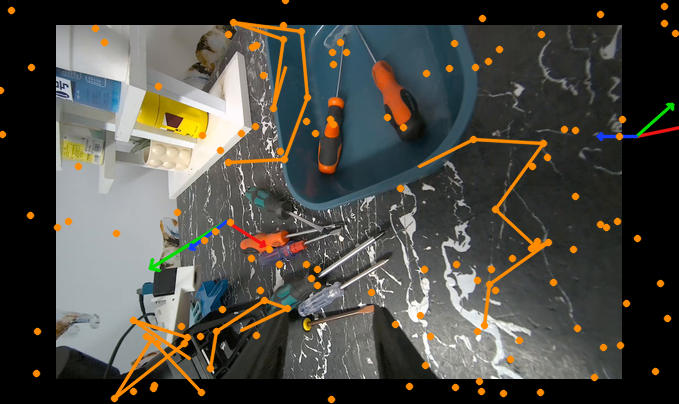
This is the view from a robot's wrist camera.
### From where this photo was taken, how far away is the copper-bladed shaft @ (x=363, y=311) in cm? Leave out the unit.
21.7

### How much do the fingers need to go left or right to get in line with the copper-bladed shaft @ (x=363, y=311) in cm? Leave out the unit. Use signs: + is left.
-3.5

